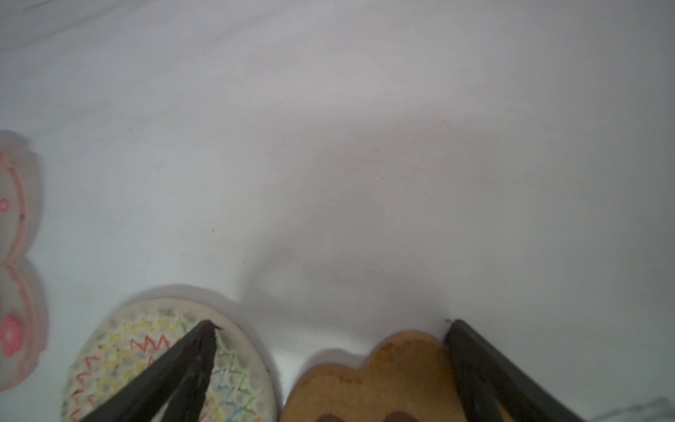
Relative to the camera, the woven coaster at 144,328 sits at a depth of 10.7 cm.
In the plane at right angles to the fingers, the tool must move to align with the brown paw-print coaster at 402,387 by 3.0 cm right and 1.6 cm down.
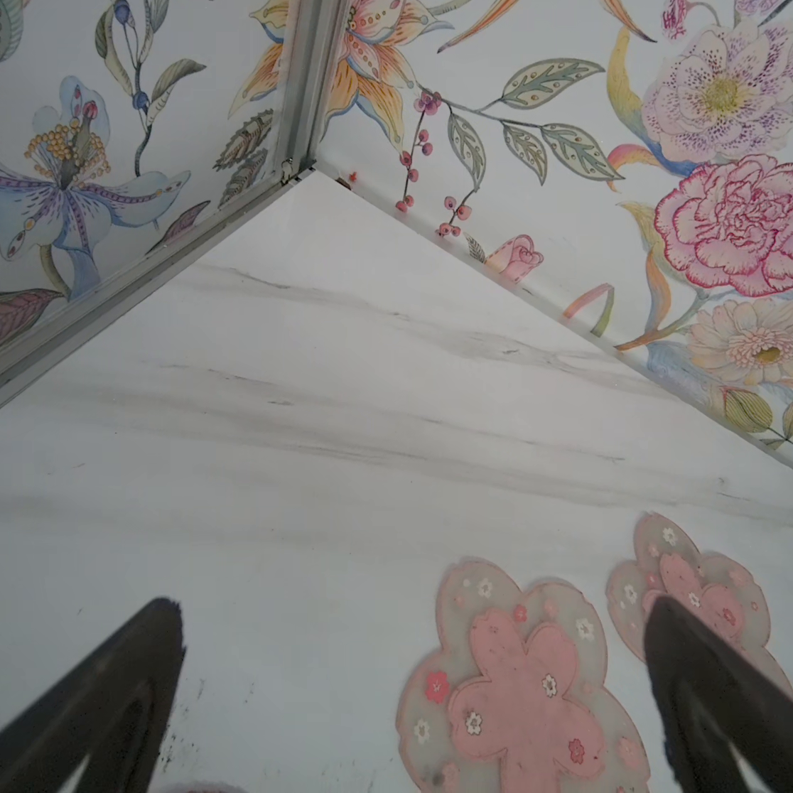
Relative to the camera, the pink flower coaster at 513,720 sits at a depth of 27.4 cm.
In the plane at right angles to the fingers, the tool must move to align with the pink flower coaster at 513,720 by 5.9 cm right and 20.9 cm down.
